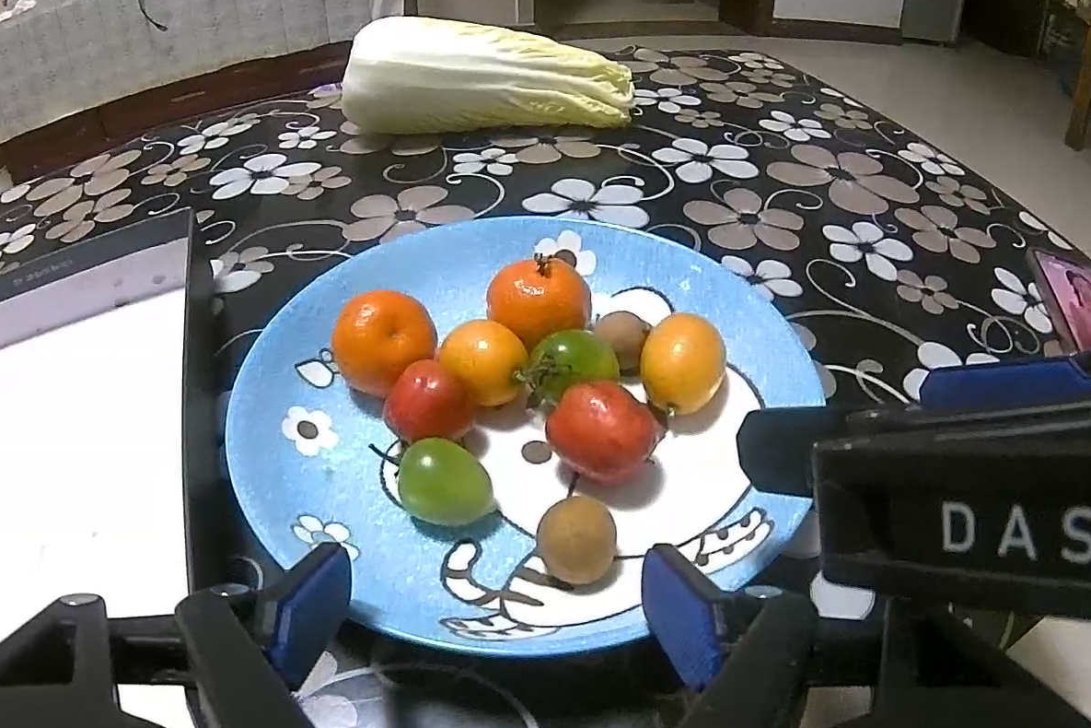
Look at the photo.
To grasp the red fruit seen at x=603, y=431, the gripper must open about 3.2 cm.
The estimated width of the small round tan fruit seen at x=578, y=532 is 2.3 cm.
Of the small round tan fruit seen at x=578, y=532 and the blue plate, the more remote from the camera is the blue plate.
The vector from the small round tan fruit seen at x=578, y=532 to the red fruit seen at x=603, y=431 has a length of 3.5 cm.
